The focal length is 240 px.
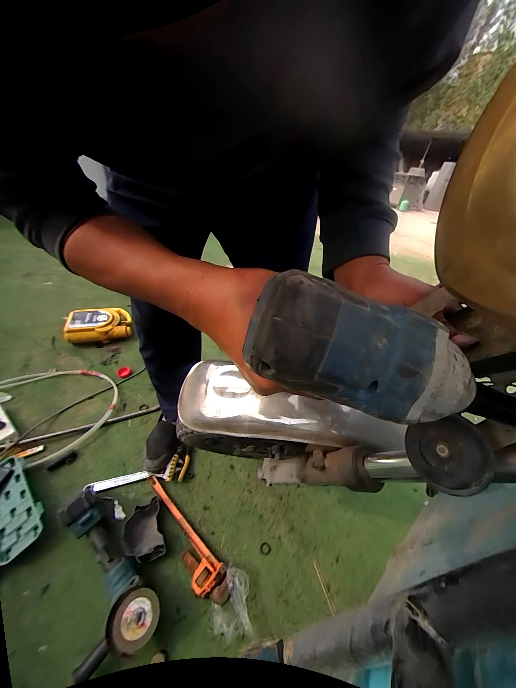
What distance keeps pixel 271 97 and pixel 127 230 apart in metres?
0.36

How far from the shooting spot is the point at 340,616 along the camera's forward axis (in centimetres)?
25.9

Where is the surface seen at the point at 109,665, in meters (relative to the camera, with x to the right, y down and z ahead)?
(-0.305, 0.663, 0.493)

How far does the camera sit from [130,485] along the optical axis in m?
0.78

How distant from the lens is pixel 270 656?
33.6 cm

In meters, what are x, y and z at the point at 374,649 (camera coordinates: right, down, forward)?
(0.107, 0.282, 0.220)

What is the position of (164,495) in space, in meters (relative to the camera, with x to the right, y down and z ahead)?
(-0.280, 0.456, 0.719)

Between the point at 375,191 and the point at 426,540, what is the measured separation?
52.6cm

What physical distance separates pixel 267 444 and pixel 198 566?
0.39 metres

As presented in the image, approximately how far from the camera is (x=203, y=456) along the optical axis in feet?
2.76

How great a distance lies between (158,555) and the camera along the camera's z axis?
0.62 meters

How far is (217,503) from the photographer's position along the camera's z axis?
0.75 metres

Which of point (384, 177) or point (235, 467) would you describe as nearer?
point (384, 177)

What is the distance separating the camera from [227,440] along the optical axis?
670 millimetres

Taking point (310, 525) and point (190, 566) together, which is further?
point (310, 525)

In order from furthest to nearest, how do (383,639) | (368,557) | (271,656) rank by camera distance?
1. (368,557)
2. (271,656)
3. (383,639)

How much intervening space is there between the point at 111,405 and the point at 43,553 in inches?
18.11

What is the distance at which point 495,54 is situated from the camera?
0.40 metres

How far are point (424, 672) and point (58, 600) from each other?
81.3 centimetres

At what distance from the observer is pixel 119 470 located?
0.79 metres

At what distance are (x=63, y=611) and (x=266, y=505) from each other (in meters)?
0.53

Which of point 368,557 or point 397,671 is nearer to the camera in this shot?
point 397,671

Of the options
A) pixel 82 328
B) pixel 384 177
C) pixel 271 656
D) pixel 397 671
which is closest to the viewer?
pixel 397 671
